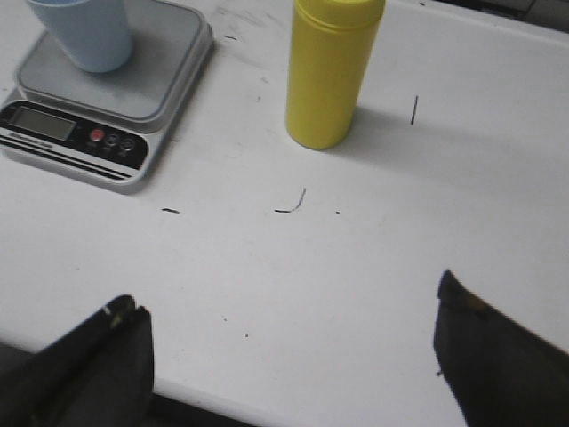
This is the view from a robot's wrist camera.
Comparing how far the bottle at 330,72 and the spot at pixel 275,191 are from the camera, the farther is the spot at pixel 275,191.
The estimated depth of the spot at pixel 483,44 from the camera is 19.6 inches.
Along the camera's viewing axis, the spot at pixel 196,255 is 14.6 inches out.
The distance separating the spot at pixel 278,261 and the bottle at 330,72 is roughly 6.3 inches.
In this image, the depth of the spot at pixel 278,261 is roughly 14.7 inches.
The distance separating the spot at pixel 103,200 and the spot at pixel 157,245 is roughly 2.6 inches.
Seen from the camera, the spot at pixel 38,153 lies at a depth of 15.1 inches.
